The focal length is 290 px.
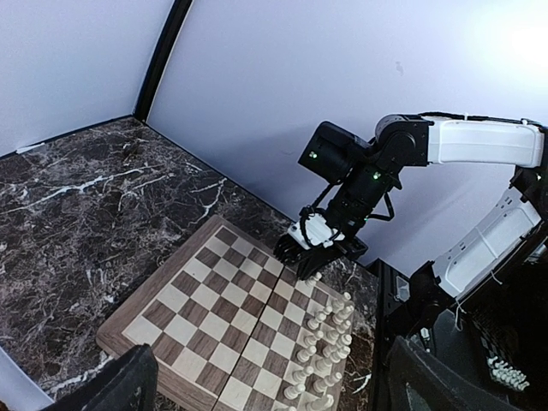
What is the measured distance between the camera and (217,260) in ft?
1.356

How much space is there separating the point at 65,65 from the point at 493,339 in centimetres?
121.6

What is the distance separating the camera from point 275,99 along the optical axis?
2.009 ft

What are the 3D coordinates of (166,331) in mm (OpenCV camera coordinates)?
(-111, 138, 292)

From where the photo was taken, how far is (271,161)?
2.200ft

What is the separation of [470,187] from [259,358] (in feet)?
1.861

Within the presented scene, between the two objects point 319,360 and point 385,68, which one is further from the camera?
point 385,68

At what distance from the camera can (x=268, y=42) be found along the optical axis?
22.33 inches

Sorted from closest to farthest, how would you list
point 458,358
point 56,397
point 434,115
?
1. point 56,397
2. point 434,115
3. point 458,358

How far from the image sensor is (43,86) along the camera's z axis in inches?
15.35

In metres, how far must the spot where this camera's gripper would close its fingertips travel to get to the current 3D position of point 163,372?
0.225

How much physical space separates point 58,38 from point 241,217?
484mm

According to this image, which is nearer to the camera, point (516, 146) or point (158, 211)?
point (516, 146)

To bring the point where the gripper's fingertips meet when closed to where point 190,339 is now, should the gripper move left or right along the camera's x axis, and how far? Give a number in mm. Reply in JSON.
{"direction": "left", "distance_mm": 88}

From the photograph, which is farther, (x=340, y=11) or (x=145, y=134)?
(x=145, y=134)

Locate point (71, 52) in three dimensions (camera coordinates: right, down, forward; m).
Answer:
(-0.357, -0.282, 0.403)

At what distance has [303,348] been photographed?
35.9 cm

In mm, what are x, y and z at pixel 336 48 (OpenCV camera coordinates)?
(141, -323, 529)

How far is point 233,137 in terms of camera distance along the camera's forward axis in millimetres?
679

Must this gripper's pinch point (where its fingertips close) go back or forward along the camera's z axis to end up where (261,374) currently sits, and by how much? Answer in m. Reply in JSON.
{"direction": "forward", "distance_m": 0.210}

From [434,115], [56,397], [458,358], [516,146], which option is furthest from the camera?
[458,358]

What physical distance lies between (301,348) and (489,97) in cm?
59.0

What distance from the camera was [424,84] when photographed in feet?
1.630

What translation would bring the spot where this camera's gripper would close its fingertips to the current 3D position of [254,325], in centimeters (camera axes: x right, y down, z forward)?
(-1.8, 9.7, 26.1)

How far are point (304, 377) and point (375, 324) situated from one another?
245 mm

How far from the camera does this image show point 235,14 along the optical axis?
22.08 inches

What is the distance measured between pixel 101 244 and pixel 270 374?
27.9cm
